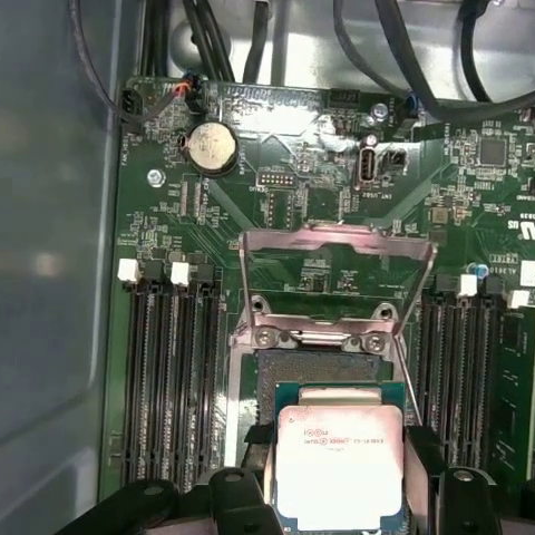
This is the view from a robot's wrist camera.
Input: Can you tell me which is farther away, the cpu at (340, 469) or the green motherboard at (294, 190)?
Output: the green motherboard
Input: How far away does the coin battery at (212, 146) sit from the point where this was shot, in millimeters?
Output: around 185 millimeters
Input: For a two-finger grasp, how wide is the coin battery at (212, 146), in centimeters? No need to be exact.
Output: around 2 centimeters
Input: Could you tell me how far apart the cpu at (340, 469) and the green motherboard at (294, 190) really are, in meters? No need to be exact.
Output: around 0.11 meters
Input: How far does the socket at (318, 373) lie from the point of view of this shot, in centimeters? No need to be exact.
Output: around 19 centimeters
